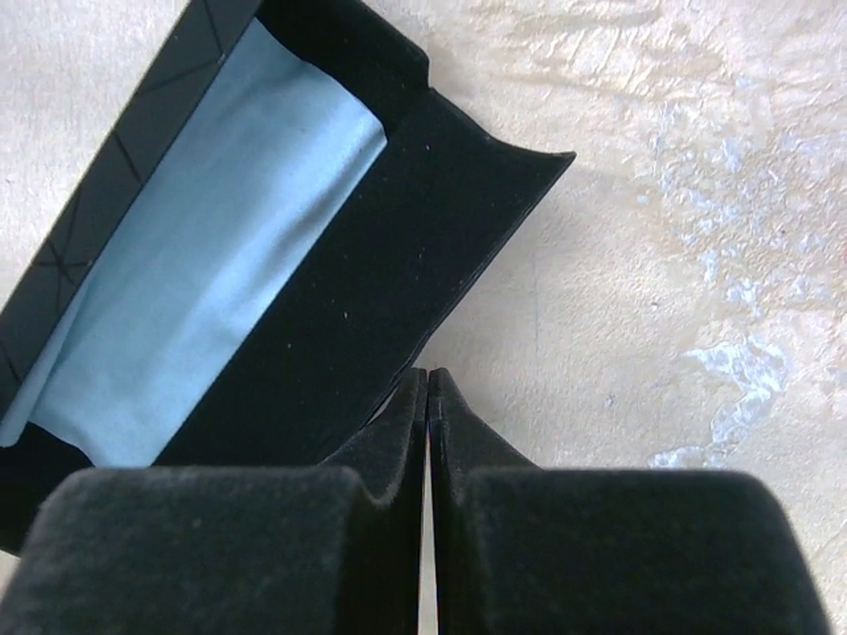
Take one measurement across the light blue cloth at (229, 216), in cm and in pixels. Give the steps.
True size: about 13.2 cm
Opposite edges: (77, 445), (324, 74)
Size in pixels = sqrt((324 - 77)^2 + (445 - 74)^2) = 446 px
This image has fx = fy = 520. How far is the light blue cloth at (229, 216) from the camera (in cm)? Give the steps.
Distance from the camera = focal length * true size / size in pixels = 520 * 13.2 / 446 = 15.4 cm
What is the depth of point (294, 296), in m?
0.15
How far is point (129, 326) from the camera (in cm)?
15.0
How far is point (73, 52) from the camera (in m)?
0.14
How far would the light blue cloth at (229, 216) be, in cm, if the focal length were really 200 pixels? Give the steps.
Distance from the camera = focal length * true size / size in pixels = 200 * 13.2 / 446 = 5.9 cm
